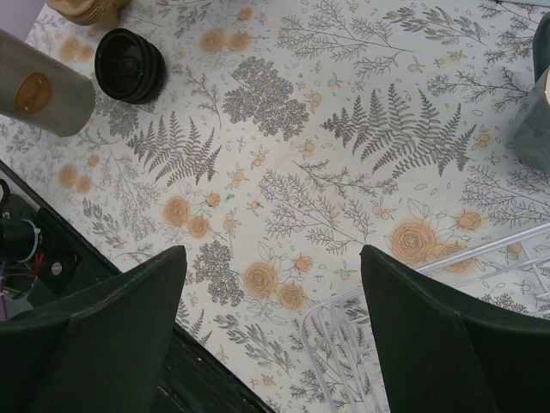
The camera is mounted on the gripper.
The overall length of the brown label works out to 5.5cm.
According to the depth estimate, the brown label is 44.1cm from the camera.
